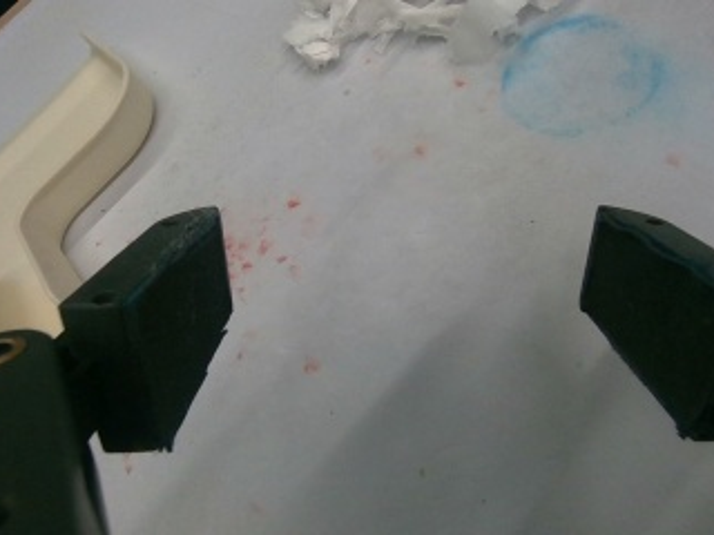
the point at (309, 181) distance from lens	16.5 cm
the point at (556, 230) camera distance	12.3 cm
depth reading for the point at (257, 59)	21.0 cm
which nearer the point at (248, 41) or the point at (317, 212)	The point at (317, 212)
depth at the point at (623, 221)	8.3 cm
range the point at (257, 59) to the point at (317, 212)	9.5 cm
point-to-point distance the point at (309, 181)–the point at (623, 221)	10.6 cm
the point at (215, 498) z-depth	12.7 cm
